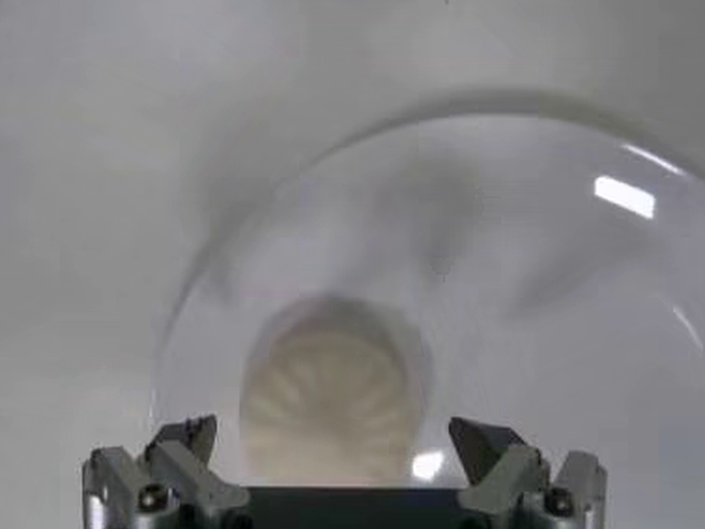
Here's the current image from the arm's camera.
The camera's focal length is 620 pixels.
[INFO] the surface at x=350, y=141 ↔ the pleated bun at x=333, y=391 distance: 125 mm
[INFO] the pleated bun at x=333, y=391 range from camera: 275 mm
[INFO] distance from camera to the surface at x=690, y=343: 301 mm
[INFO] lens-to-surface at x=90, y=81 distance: 316 mm
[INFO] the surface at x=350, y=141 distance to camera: 315 mm
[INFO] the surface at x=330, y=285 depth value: 299 mm
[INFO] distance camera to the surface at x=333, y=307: 299 mm
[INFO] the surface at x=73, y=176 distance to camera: 311 mm
